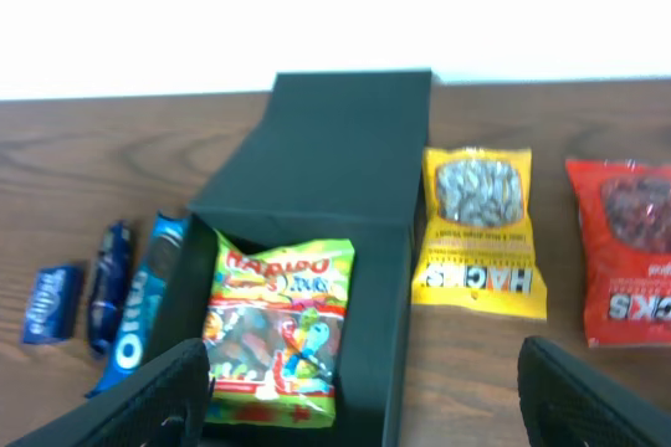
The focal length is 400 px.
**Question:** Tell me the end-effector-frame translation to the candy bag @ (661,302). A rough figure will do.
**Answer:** 9 in to the right, 5 in down, 8 in forward

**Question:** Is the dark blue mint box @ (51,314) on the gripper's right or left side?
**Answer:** left

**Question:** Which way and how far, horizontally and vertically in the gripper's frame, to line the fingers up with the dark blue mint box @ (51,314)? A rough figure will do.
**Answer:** 12 in to the left, 7 in down

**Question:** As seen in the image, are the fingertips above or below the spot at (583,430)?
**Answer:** above

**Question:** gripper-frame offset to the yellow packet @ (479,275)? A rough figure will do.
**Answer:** 4 in to the right, 5 in down, 9 in forward

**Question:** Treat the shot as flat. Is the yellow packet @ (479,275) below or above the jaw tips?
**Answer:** above

